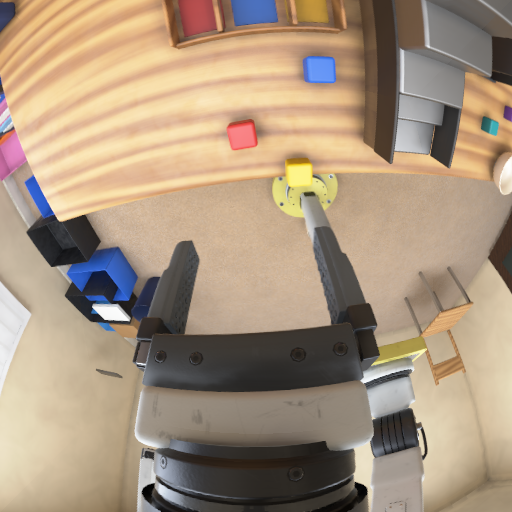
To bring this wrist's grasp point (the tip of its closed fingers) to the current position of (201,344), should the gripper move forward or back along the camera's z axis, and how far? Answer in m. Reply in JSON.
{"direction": "back", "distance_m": 0.062}

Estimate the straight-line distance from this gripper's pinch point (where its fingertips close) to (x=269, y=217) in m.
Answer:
1.229

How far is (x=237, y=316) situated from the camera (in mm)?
2101

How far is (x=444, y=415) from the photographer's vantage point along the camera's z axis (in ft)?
4.990

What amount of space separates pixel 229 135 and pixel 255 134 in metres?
0.038

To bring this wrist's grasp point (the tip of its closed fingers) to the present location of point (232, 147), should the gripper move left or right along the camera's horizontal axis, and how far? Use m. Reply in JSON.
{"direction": "left", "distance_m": 0.034}

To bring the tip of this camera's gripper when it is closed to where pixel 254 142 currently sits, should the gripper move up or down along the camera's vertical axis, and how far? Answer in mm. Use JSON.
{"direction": "up", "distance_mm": 162}

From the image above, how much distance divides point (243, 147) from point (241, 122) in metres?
0.039

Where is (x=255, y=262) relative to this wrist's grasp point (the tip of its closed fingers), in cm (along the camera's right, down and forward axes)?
(-0.2, 5.3, 146.7)

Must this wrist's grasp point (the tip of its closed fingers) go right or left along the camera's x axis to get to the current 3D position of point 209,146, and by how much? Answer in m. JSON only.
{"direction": "left", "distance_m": 0.076}

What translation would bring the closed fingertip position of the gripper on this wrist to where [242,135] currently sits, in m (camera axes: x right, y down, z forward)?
(-0.018, -0.170, 0.170)

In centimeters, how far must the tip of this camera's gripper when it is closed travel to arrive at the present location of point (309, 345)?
7.7

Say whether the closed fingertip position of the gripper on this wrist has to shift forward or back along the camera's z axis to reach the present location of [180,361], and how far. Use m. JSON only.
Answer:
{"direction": "back", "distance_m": 0.066}

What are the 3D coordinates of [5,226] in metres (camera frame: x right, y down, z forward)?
(-1.904, -0.224, 0.942)

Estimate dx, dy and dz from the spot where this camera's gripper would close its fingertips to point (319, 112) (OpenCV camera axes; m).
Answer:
(0.103, -0.222, 0.171)

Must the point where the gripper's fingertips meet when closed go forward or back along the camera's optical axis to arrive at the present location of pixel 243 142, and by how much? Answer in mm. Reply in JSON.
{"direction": "forward", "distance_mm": 177}

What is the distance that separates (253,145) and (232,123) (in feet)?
0.157

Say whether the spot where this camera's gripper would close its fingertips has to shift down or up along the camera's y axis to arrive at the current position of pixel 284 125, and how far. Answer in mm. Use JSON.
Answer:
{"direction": "up", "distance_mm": 202}

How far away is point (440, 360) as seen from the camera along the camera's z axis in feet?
6.680

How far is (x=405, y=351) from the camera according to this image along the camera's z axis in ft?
1.076
